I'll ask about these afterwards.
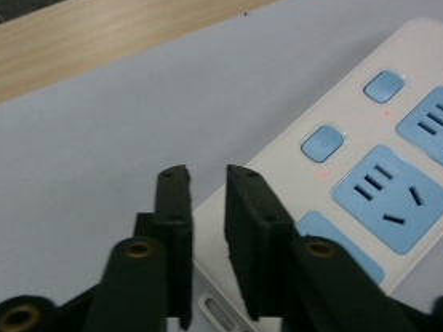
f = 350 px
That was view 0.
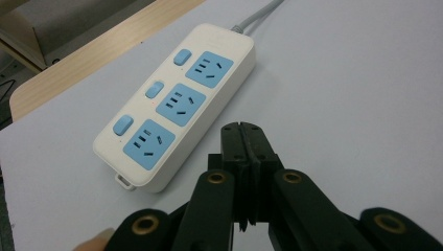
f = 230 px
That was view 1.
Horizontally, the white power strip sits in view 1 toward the left.
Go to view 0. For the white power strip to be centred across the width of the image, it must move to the left.
